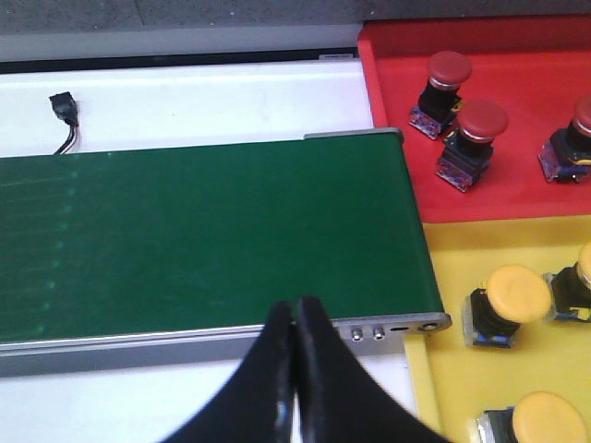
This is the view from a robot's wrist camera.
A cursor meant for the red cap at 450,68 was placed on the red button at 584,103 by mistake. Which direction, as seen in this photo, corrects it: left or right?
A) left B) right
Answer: A
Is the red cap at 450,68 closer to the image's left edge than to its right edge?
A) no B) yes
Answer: A
